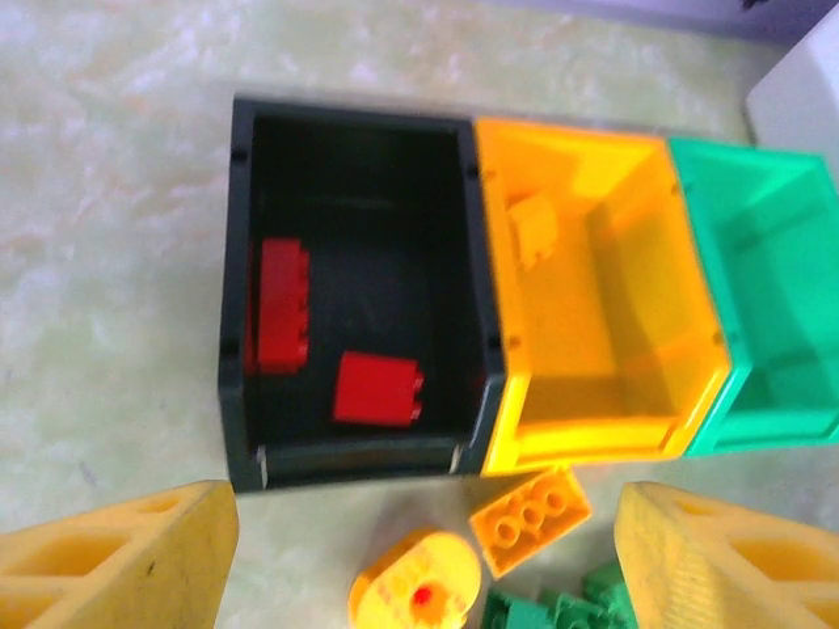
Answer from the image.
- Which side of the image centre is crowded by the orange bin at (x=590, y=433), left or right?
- right
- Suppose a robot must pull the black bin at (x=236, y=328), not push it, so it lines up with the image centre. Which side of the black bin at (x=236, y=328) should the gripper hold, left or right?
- right
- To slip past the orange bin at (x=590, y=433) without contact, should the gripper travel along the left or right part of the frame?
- left
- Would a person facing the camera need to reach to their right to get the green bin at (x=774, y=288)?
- no
